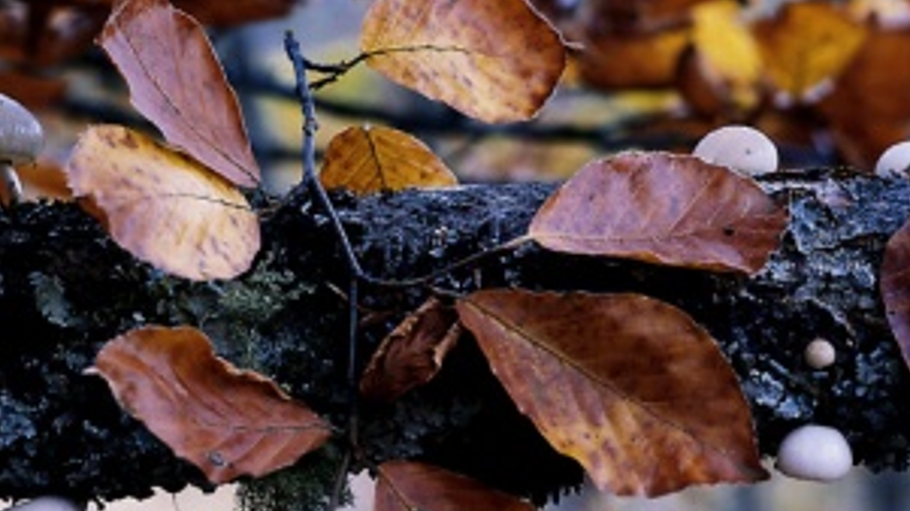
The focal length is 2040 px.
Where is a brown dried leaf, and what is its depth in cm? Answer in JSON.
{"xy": [618, 388], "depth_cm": 41.0}
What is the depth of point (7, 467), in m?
0.442
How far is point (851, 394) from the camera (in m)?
0.444
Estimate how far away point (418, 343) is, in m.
0.416
